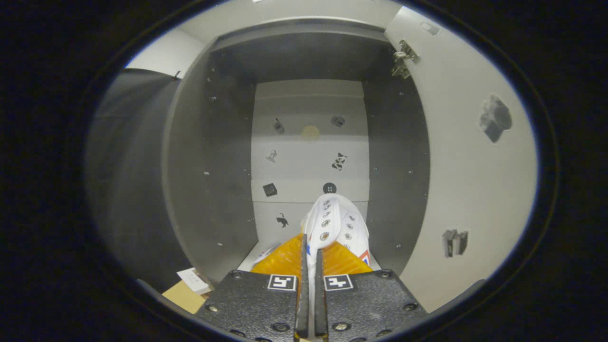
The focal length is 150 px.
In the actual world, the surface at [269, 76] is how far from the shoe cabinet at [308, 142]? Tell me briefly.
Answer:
Best guess: 28.2cm.
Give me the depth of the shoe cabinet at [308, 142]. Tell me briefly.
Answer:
I'd estimate 42.3cm.
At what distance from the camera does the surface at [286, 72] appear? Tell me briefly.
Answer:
Somewhere near 35.8cm.
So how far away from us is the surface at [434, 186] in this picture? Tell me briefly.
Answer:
Somewhere near 15.2cm.
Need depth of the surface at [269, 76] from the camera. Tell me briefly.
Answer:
Roughly 37.2cm.
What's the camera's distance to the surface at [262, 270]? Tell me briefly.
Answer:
It's roughly 7.9cm from the lens.
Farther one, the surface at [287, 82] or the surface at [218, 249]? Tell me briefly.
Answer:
The surface at [287, 82] is farther.
